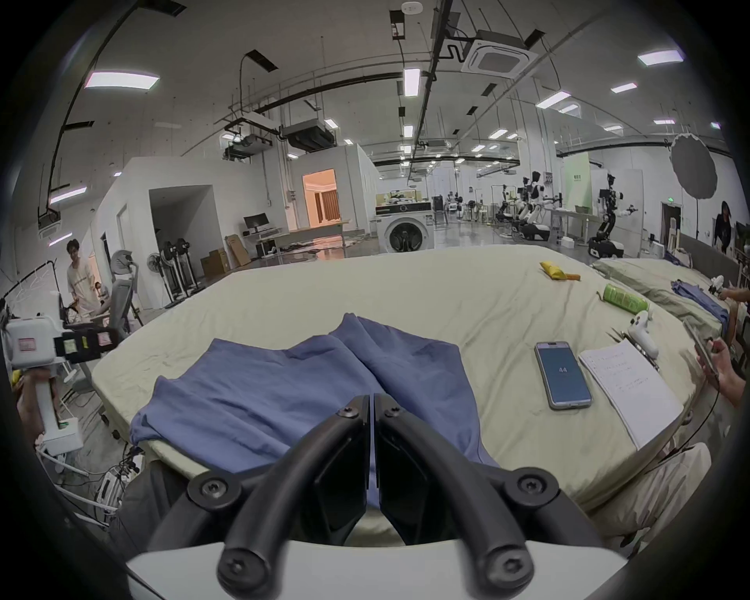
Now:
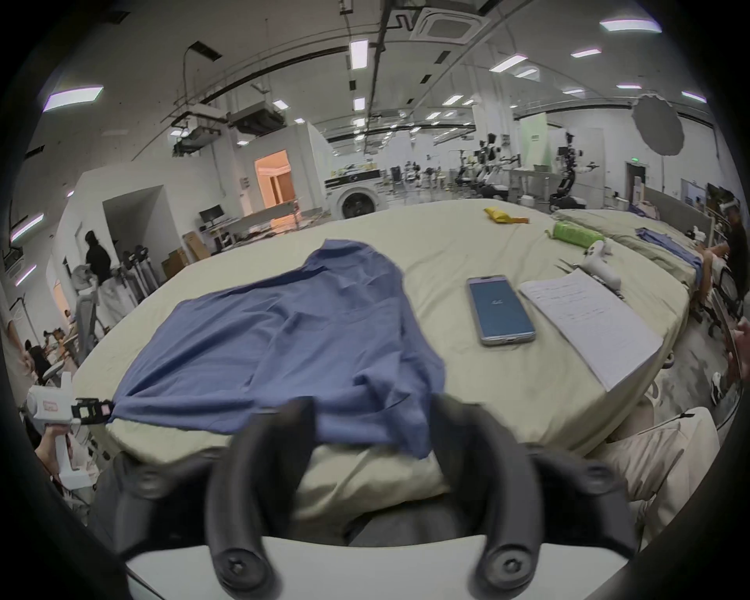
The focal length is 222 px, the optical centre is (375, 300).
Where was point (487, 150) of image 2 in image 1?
[531, 188]
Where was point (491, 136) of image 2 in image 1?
[535, 174]
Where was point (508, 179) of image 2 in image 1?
[549, 219]
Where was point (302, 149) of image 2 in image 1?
[350, 170]
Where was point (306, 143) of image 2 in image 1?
[354, 164]
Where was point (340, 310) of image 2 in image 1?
[427, 364]
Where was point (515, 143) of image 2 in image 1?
[557, 181]
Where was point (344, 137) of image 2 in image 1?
[390, 162]
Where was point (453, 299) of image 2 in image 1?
[526, 364]
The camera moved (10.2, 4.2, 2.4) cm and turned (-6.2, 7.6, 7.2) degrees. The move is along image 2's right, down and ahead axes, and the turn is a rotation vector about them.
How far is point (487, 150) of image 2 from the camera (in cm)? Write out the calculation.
Same point in image 1: (531, 188)
Lens distortion: too large to triangulate
Depth by eye: about 377.7 cm
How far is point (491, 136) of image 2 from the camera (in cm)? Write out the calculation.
Same point in image 1: (535, 174)
Lens distortion: too large to triangulate
Depth by eye: about 354.2 cm
